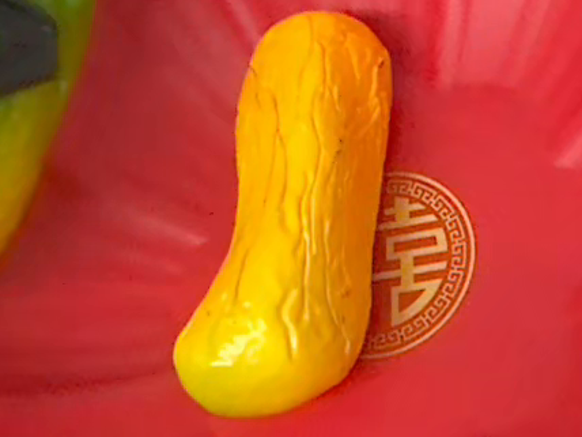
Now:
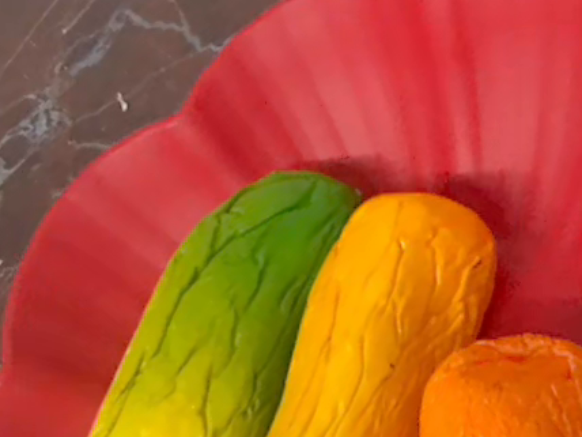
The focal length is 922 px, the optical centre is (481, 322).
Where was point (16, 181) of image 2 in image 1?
out of view
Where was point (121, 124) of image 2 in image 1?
out of view
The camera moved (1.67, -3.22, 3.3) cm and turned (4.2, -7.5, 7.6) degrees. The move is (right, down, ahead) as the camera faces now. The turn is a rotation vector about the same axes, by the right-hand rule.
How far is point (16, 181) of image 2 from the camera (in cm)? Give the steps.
Same point in image 1: out of view, so can't triangulate
Depth by eye ≈ 39.4 cm
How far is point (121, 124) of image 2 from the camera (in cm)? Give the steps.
Same point in image 1: out of view, so can't triangulate
Depth by eye ≈ 38.1 cm
